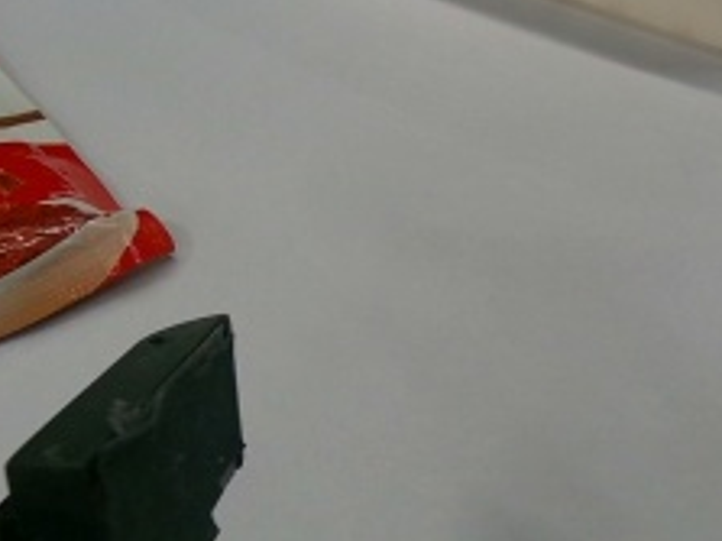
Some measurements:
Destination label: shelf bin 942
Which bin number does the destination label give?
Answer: The label gives bin number 942.
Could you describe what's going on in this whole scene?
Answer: A plain, pale surface fills most of the view. A shiny packet with a printed design pokes in from the left edge, and a dark gripper finger rises from the lower left. A strip of something beige crosses the top right corner.
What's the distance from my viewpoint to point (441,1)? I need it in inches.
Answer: ~11.0 inches
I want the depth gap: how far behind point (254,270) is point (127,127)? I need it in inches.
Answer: ~1.8 inches
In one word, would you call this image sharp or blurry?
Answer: Blurry
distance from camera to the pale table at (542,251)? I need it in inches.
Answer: ~7.6 inches
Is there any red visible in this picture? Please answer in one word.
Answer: Yes
